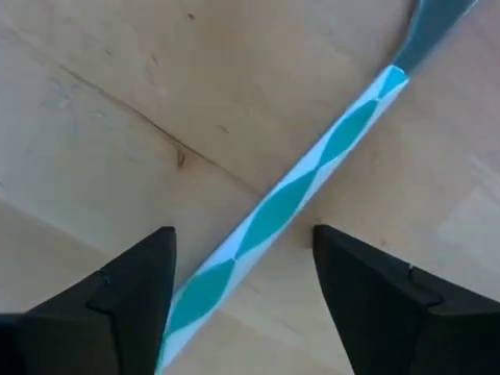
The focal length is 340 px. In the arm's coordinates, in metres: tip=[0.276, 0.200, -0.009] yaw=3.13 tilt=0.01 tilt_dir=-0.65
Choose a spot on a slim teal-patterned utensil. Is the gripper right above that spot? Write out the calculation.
Slim teal-patterned utensil: pixel (198, 298)
Spot straight below the gripper: (252, 243)
Gap right in the picture ≈ -0.017 m
Gap up in the picture ≈ -0.019 m
Picture right, in the arm's axes = (cos(yaw), sin(yaw)) = (cos(3.13), sin(3.13)) = (-1.000, 0.012)
Picture up, in the arm's axes = (-sin(yaw), cos(yaw)) = (-0.012, -1.000)
Move = gap right × picture right + gap up × picture up = -0.017 × (-1.000, 0.012) + (-0.019) × (-0.012, -1.000) = (0.017, 0.019) m
New position = tip + move = (0.276, 0.200) + (0.017, 0.019) = (0.293, 0.219) m
Length of the move = √(0.017² + 0.019²) = 0.025 m
Lined up (within 0.02 m)? 0.025 ≥ 0.02, so no
